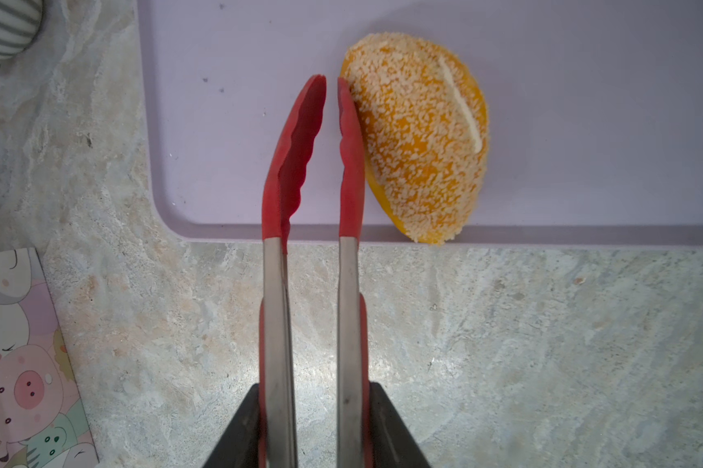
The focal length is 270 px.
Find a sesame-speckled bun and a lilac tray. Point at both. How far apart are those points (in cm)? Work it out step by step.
Sesame-speckled bun: pixel (425, 135), depth ≈ 13.0 cm
Lilac tray: pixel (234, 42), depth ≈ 18.9 cm
Offset across the image ≈ 13.5 cm
Depth offset = 18.9 − 13.0 = 5.9 cm
Distance = √(offset across the image² + depth offset²) = √(13.5² + 5.9²) = 14.7 cm
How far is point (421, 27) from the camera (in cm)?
16.4
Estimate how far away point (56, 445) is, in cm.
23.8
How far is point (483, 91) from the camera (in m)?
0.16
